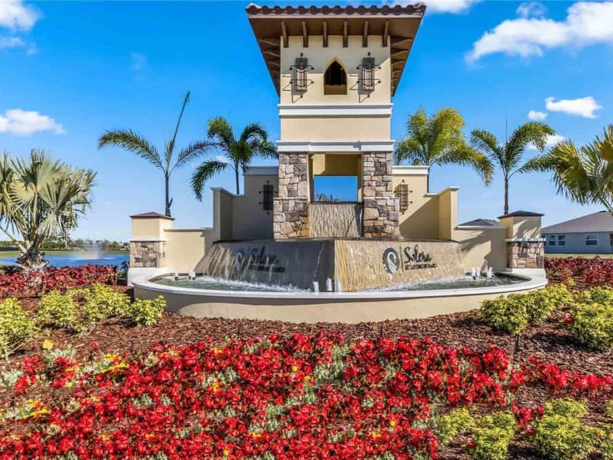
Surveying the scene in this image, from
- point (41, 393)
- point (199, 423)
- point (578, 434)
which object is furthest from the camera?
point (41, 393)

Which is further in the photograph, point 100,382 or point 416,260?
point 416,260

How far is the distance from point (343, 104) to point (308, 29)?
2.97m

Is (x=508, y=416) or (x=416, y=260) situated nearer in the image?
(x=508, y=416)

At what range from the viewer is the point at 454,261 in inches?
451

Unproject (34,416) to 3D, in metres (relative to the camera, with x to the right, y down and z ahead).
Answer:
(-3.00, 2.06, 4.08)

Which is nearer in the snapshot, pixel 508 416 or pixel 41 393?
pixel 508 416

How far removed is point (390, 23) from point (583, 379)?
12.8m

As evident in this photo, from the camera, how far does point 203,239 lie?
13.7 metres

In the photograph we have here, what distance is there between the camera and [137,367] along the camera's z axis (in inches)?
195

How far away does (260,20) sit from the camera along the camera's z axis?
1293 cm

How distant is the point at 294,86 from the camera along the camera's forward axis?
1382cm

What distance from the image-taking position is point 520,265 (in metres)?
12.6

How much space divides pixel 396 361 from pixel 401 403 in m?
0.74

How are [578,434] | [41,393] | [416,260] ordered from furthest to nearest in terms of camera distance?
[416,260]
[41,393]
[578,434]

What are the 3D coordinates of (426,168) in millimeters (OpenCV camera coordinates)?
(5124, -2634, 15612)

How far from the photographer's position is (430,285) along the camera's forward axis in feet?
31.3

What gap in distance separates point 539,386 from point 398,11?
12523 mm

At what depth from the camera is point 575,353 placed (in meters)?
5.33

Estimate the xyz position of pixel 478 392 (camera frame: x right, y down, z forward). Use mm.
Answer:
(2020, 1902, 4292)

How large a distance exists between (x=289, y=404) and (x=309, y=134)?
11.1 m

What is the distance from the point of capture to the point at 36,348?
6.15 m

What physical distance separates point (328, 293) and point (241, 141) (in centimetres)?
1412
